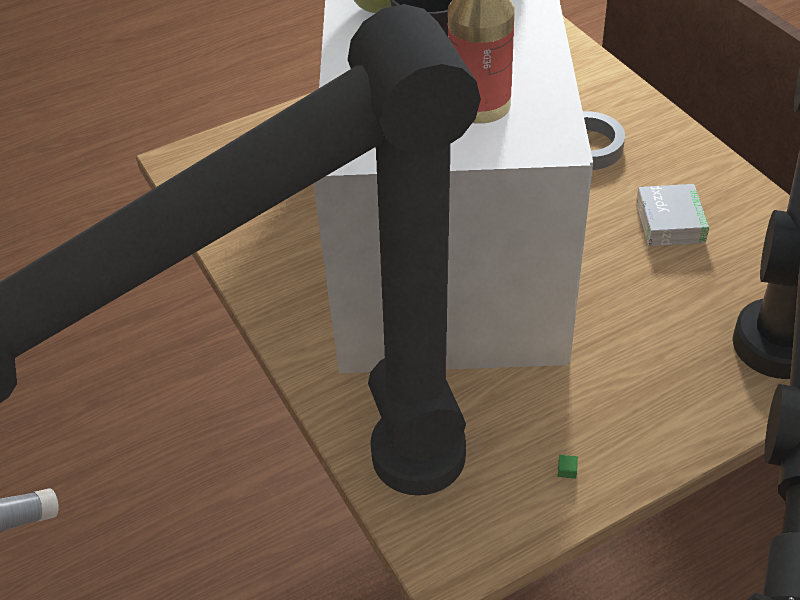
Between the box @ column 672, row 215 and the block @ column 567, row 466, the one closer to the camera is the block.
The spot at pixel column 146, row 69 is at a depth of 283 centimeters.
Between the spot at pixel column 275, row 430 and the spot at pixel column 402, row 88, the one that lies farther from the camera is the spot at pixel column 275, row 430.
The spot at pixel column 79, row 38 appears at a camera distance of 294 centimeters.
